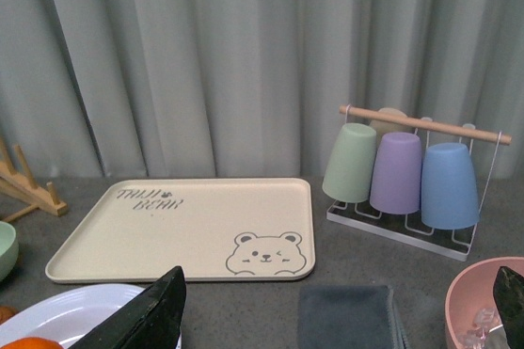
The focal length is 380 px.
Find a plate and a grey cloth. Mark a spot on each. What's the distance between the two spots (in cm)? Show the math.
Plate: pixel (66, 310), depth ≈ 43.4 cm
Grey cloth: pixel (350, 331), depth ≈ 43.2 cm
Gap in the image plane ≈ 33.2 cm
Depth gap = 43.4 - 43.2 = 0.2 cm
Total distance = √(gap in the image plane² + depth gap²) = √(33.2² + 0.2²) = 33.2 cm
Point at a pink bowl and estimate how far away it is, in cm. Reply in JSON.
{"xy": [470, 329], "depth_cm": 40.2}
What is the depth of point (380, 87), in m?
0.710
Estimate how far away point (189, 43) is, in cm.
63.5
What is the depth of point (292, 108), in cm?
71.1
